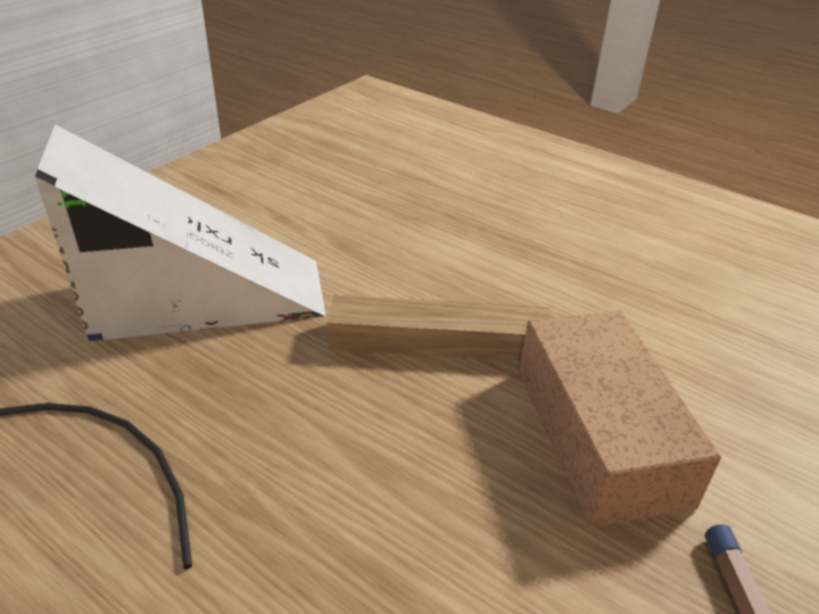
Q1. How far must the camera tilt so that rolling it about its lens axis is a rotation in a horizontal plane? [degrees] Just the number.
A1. 51

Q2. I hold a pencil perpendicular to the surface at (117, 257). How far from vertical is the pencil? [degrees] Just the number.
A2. 90

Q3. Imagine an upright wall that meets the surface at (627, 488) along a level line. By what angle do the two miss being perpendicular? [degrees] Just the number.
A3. 90

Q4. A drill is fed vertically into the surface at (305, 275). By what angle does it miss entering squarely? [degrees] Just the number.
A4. 38

